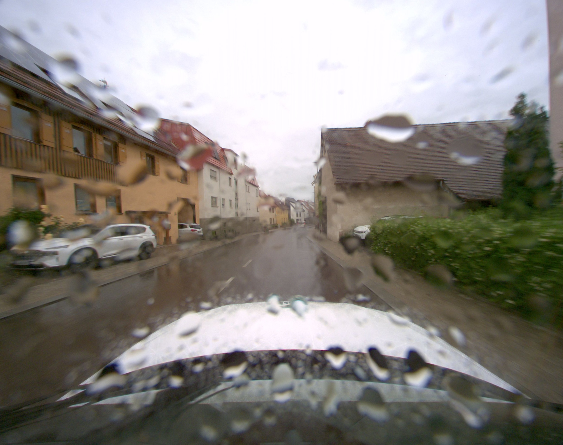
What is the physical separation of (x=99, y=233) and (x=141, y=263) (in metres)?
1.93

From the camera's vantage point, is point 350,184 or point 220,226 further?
point 220,226

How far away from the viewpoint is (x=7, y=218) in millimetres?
7109

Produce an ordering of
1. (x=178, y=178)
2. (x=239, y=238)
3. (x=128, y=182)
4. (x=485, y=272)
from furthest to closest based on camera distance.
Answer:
1. (x=239, y=238)
2. (x=178, y=178)
3. (x=128, y=182)
4. (x=485, y=272)

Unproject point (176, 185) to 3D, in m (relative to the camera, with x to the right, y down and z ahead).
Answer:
(-8.95, -2.93, 17.35)

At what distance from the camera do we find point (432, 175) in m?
13.9

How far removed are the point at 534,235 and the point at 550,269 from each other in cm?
47

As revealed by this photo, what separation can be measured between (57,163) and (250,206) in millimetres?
27332

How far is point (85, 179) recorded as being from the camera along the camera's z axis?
1016 cm

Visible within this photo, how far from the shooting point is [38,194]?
8.43m

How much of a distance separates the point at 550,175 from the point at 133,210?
17227 millimetres

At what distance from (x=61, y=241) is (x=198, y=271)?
14.2 meters

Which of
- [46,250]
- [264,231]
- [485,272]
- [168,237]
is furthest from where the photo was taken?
[264,231]

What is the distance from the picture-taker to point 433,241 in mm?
4735

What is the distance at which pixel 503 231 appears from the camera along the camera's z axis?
3172 mm

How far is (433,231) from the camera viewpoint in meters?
4.52

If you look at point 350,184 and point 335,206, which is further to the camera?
point 335,206

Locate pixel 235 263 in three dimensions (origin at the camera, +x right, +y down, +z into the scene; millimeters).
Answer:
(-1992, 1656, 8329)

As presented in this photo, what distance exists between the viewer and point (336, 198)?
1465 cm

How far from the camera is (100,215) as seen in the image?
10.8m

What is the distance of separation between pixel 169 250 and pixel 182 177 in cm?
797

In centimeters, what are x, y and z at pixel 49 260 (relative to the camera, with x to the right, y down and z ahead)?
(-716, 118, 639)

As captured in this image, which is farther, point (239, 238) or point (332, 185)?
point (239, 238)
